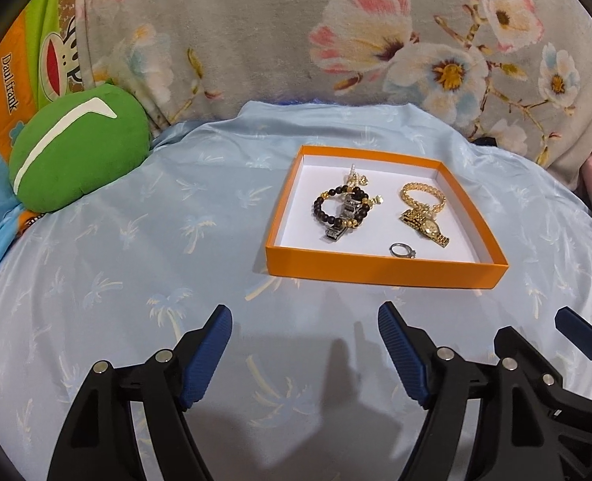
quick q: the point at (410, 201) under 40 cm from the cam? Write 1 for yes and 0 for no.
1
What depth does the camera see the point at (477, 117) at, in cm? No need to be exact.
36
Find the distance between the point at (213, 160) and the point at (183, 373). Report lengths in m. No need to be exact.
0.34
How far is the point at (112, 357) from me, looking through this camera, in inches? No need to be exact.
5
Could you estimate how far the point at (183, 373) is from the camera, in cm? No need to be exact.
6
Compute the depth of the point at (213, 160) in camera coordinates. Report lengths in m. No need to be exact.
0.35
